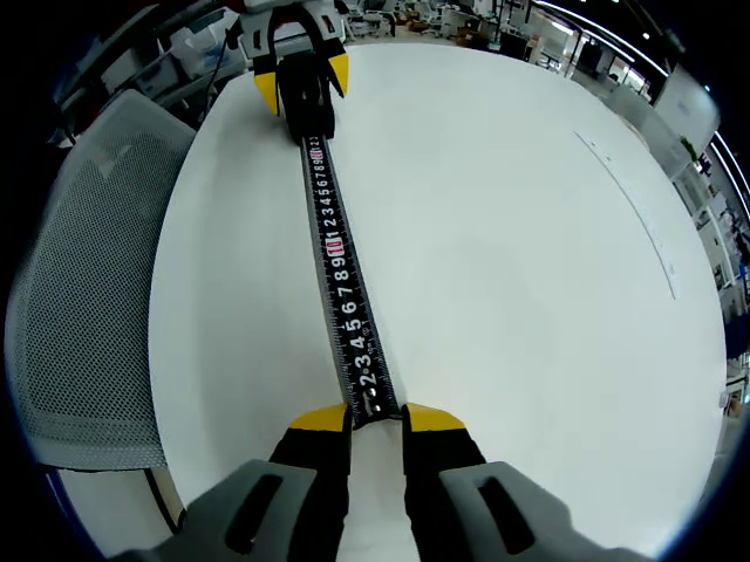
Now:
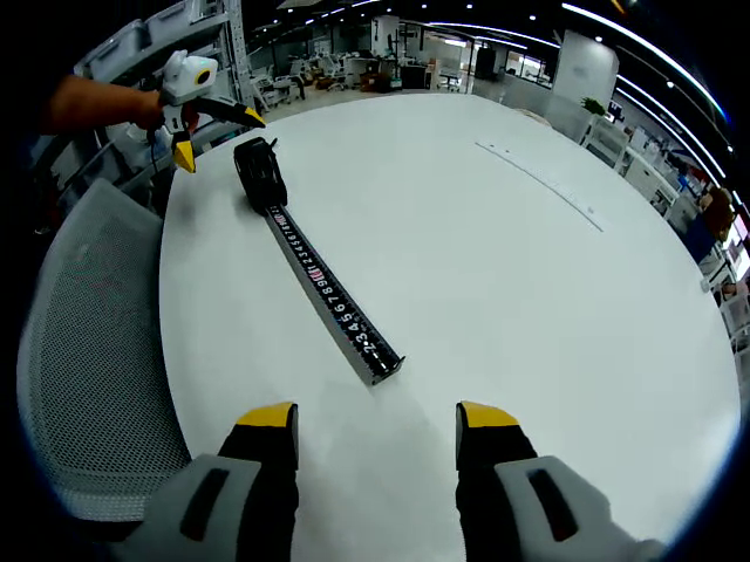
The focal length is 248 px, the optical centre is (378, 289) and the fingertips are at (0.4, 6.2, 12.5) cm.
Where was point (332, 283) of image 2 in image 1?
[350, 267]
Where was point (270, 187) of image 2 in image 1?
[313, 112]
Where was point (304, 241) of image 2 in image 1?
[335, 193]
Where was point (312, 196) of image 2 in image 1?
[366, 131]
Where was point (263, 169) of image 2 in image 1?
[305, 89]
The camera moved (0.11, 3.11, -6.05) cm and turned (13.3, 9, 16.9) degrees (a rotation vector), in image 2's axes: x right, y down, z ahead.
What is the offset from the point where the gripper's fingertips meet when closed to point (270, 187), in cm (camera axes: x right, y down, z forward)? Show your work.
In image 1: (313, 112)
Lens distortion: too large to triangulate
Depth by eye ≈ 25.4 cm
Right of the camera ≈ -12.7 cm
Down from the camera ≈ -11.9 cm
From the fingertips = (right, down, depth) - fingertips = (-12.7, -11.9, 25.4) - (0.4, 6.2, 12.5) = (-13.1, -18.1, 12.9) cm
Between the fingers? no
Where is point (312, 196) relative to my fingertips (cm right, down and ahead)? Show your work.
In image 1: (366, 131)
Lens distortion: too large to triangulate
Depth by eye ≈ 29.4 cm
Right of the camera ≈ -8.5 cm
Down from the camera ≈ -11.9 cm
From the fingertips = (right, down, depth) - fingertips = (-8.5, -11.9, 29.4) - (0.4, 6.2, 12.5) = (-8.9, -18.1, 16.9) cm
Between the fingers? no
